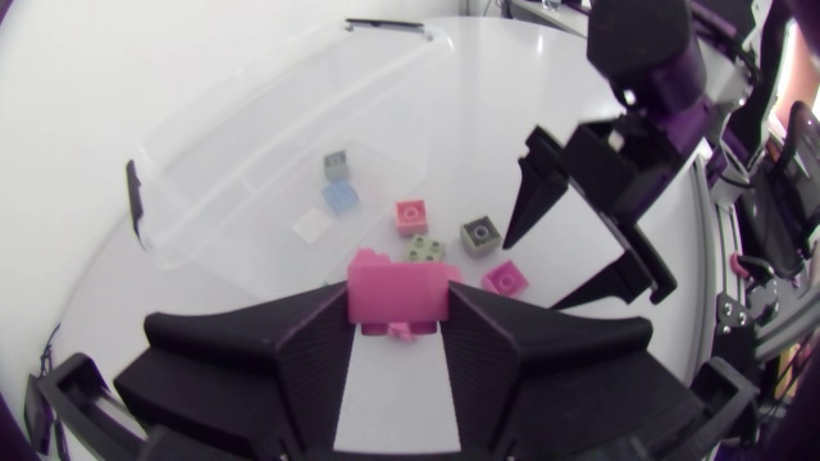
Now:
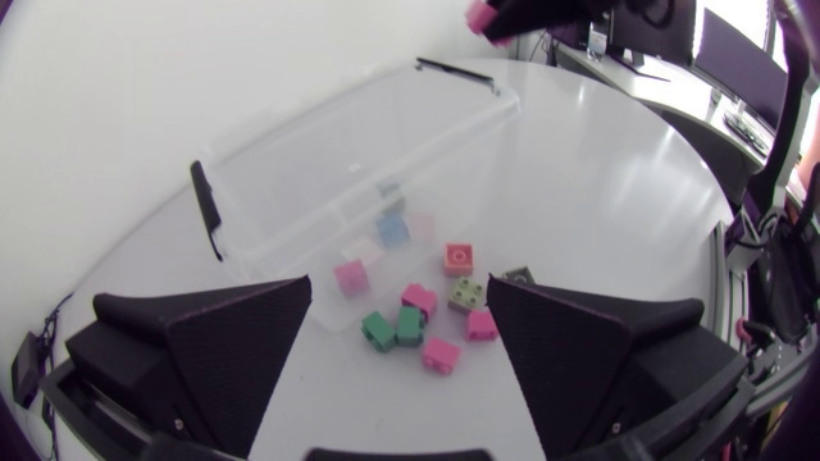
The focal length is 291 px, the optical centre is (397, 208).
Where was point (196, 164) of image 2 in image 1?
[130, 163]
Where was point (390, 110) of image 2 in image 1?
[326, 75]
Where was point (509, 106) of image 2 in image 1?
[439, 47]
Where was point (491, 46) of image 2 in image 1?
[439, 6]
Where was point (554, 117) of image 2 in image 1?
[508, 65]
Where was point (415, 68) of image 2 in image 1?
[346, 29]
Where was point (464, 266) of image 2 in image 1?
[417, 224]
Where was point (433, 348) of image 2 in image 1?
hidden
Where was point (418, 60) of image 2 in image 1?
[347, 21]
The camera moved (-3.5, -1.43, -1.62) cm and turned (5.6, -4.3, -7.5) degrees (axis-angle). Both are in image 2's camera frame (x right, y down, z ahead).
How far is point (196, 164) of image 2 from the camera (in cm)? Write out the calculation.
Same point in image 1: (130, 163)
Lens distortion: too large to triangulate
Depth ~ 20.7 cm
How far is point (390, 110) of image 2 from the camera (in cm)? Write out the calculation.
Same point in image 1: (326, 75)
Lens distortion: too large to triangulate
Depth ~ 37.8 cm
